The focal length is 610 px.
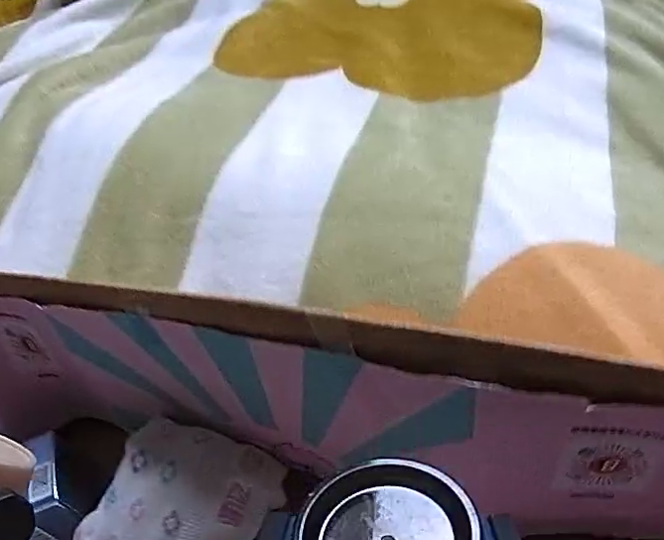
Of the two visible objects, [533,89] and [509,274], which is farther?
[533,89]

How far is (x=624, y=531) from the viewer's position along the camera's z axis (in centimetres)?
17.0

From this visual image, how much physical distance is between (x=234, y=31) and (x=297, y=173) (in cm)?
21.5

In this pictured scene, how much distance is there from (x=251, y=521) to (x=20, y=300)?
11.8cm

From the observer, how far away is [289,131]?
345 mm

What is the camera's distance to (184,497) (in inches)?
7.64

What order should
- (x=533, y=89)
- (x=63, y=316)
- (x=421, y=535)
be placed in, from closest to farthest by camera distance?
(x=421, y=535) < (x=63, y=316) < (x=533, y=89)

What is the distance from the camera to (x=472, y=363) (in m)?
0.14

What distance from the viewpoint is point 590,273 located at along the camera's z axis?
0.25 meters

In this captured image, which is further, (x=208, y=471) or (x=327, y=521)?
(x=208, y=471)

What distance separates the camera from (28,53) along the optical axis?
0.43 metres

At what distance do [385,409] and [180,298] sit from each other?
0.07 m

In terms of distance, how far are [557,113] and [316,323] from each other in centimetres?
24.5

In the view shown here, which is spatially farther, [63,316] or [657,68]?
[657,68]

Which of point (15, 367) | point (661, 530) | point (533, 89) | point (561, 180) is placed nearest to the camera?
point (661, 530)

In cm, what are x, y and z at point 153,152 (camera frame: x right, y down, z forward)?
(-10.4, -7.1, 34.2)

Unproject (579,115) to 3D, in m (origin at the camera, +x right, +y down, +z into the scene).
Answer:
(0.141, -0.095, 0.328)

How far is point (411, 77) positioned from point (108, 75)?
0.22 metres

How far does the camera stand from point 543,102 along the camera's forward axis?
1.111 feet

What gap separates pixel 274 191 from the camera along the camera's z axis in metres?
0.31

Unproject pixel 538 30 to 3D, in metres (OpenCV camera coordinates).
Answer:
(0.137, -0.172, 0.384)

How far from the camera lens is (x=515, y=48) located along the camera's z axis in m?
0.38

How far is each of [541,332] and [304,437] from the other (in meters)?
0.10
